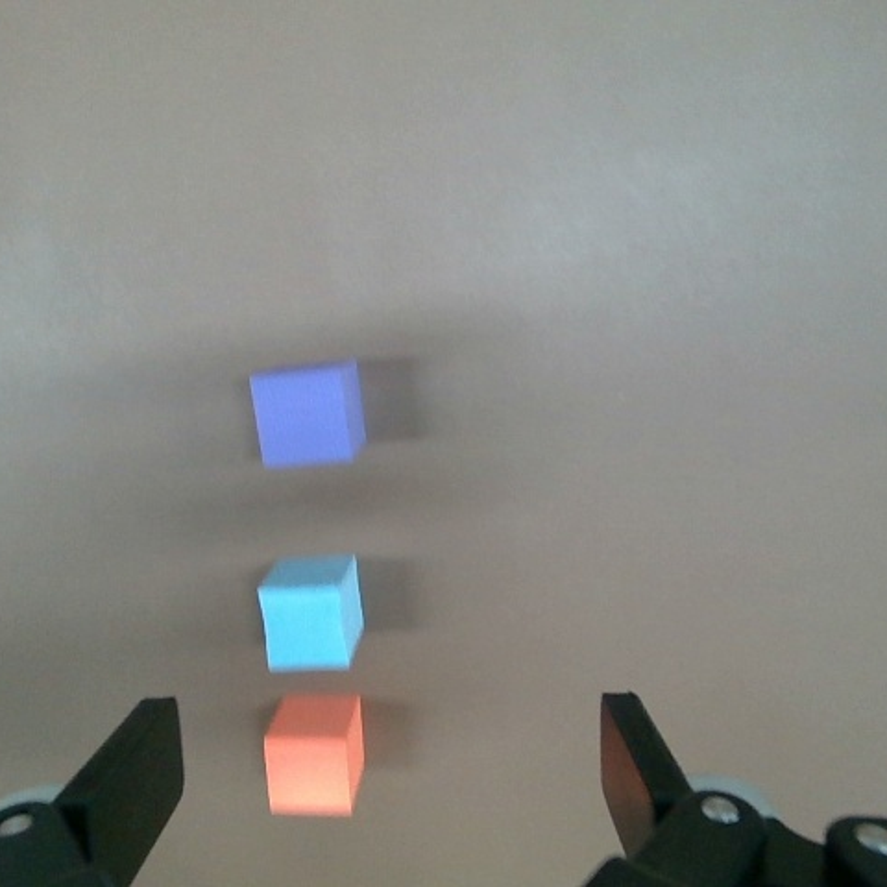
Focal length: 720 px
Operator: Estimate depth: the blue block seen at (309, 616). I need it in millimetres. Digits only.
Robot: 498
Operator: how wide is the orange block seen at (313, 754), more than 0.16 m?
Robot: No.
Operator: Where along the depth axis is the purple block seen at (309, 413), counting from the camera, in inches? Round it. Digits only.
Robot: 18
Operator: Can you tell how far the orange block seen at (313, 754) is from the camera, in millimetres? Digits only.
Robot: 523
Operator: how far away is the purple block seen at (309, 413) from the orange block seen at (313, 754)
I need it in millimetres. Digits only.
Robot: 256
